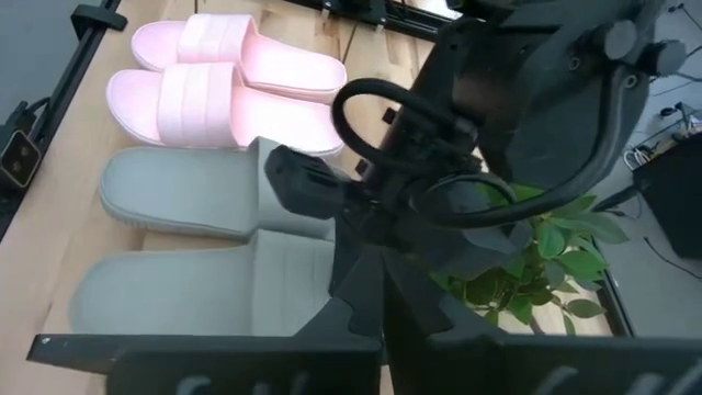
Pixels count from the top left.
- Which one is closer to the lens, point <196, 165> or point <358, 324>, in this image?
- Point <358, 324>.
- How far away from the viewer does point <211, 316> sit? Answer in centimeters.
- About 28.2cm.
- Which has the larger distance to the camera, point <172, 229> or point <74, 132>?
- Point <74, 132>.
- distance from point <74, 132> to point <307, 77>? Answer in centimeters.
- About 27.6cm.
- What is the direct line distance between point <358, 324> and point <146, 90>? Answer in centimeters.
- About 39.0cm.
